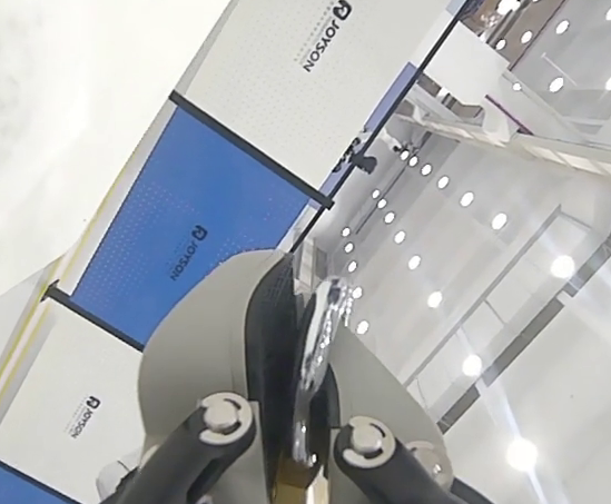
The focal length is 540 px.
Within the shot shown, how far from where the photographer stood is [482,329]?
33.981ft

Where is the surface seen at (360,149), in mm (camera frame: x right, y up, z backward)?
(336, 624, -3350)

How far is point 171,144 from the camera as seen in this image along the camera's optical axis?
11.157 ft

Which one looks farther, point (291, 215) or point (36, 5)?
point (291, 215)

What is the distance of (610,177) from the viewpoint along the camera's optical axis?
981.1 cm

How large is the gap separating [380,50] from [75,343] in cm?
300.5

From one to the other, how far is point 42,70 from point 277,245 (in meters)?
3.253

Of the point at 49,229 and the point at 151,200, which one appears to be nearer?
the point at 49,229

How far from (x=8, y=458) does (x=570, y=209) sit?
9.922 metres

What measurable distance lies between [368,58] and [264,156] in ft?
2.720

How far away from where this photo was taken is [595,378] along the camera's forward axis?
8.409 meters

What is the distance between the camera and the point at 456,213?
1209.6 cm

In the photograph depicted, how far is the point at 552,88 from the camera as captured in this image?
38.796 feet

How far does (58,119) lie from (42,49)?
8.0cm

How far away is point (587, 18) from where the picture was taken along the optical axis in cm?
1201.8

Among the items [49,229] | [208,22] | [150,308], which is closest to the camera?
[49,229]

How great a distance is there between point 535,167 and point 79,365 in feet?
32.393

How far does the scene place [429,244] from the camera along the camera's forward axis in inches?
482.58

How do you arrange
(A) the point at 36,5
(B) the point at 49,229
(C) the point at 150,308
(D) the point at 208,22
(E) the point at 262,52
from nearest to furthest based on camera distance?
(A) the point at 36,5
(B) the point at 49,229
(D) the point at 208,22
(E) the point at 262,52
(C) the point at 150,308

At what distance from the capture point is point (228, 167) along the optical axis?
340.5cm

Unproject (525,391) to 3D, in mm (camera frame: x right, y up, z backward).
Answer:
(3977, -2493, -9292)

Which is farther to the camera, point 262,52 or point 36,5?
point 262,52

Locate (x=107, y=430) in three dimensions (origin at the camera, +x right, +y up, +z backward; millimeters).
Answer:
(-1638, -1462, -4234)
